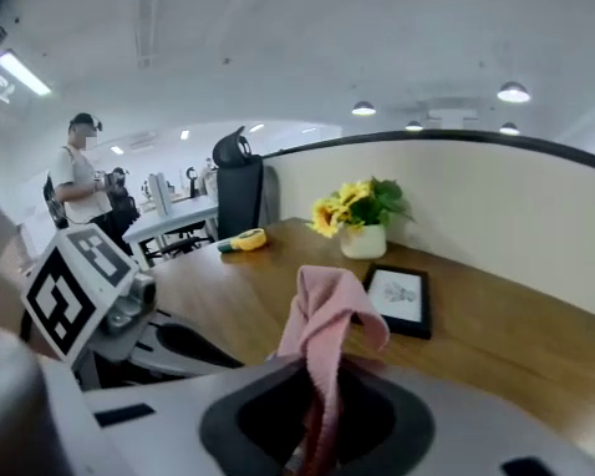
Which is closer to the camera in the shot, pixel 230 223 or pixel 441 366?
pixel 441 366

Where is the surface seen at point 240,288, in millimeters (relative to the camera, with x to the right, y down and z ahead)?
(-114, 98, 362)

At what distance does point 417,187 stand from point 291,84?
4.334 meters

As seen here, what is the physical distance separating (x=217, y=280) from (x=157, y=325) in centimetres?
26.2

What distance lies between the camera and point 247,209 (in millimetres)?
870

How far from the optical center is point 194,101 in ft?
9.756

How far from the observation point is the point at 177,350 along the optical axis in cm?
13.1

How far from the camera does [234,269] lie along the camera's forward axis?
0.440 meters

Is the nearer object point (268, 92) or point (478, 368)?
point (478, 368)

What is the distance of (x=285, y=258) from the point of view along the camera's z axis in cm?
45.5

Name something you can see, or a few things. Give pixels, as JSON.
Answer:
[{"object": "cloth", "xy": [326, 308]}, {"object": "person", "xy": [81, 180]}]

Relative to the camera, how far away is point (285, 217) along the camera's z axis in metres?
0.894

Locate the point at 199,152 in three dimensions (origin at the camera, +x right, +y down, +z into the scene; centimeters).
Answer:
(-232.0, -201.8, 415.5)

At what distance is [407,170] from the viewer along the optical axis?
382mm

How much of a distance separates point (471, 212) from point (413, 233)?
144 millimetres

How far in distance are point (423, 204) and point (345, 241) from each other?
0.202m

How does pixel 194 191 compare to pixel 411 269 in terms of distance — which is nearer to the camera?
pixel 411 269

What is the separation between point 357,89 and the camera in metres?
3.847
